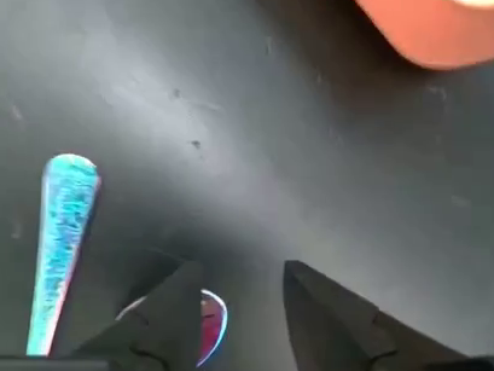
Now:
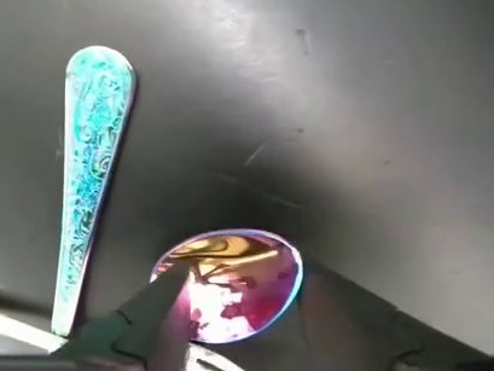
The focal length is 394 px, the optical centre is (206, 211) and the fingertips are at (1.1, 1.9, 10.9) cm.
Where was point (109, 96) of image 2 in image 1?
[79, 190]
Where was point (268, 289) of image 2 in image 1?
[204, 329]
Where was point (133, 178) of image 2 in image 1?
[91, 251]
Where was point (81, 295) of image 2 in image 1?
[50, 350]
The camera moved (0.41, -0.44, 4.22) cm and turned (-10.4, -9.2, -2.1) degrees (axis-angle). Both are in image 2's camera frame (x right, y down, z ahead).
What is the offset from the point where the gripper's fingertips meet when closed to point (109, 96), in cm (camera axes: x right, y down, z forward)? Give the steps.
Match in image 1: (79, 190)
Lens distortion: small
Corrected for the turn = (79, 190) rotated by (10.4, 9.2, 2.1) degrees = (146, 115)
Shift in x = 146 - 109 = 37 px
Pixels from centre = 146 - 206 = -60 px
Depth = (focal length * move right - pixels from centre * move ahead) / shift = (394 * 0.41 - (-60) * 4.22) / 37 = (161.54 - (-253.2)) / 37 = 414.74 / 37 = 11.2 cm
Right of the camera = (x - centre x) * depth / focal length = (109 - 206) * 11.2 / 394 = -2.8 cm
Down from the camera = (y - centre y) * depth / focal length = (96 - 211) * 11.2 / 394 = -3.3 cm
From the fingertips = (right, down, depth) - fingertips = (-2.8, -3.3, 11.2) - (1.1, 1.9, 10.9) = (-3.9, -5.2, 0.3) cm
Would closing now pinch that exact spot? no
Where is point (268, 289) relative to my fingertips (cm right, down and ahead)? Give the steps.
Match in image 1: (204, 329)
Lens distortion: small
Corrected for the turn = (204, 329) rotated by (10.4, 9.2, 2.1) degrees = (264, 256)
Shift in y = 256 - 289 = -33 px
Pixels from centre = 256 - 211 = 45 px
Depth = (focal length * move down - pixels from centre * move ahead) / shift = (394 * (-0.44) - 45 * 4.22) / (-33) = (-173.36 - 189.9) / (-33) = -363.26 / (-33) = 11.0 cm
Right of the camera = (x - centre x) * depth / focal length = (268 - 206) * 11.0 / 394 = 1.7 cm
Down from the camera = (y - centre y) * depth / focal length = (289 - 211) * 11.0 / 394 = 2.2 cm
From the fingertips = (right, down, depth) - fingertips = (1.7, 2.2, 11.0) - (1.1, 1.9, 10.9) = (0.6, 0.3, 0.1) cm
Would closing now pinch that exact spot? yes
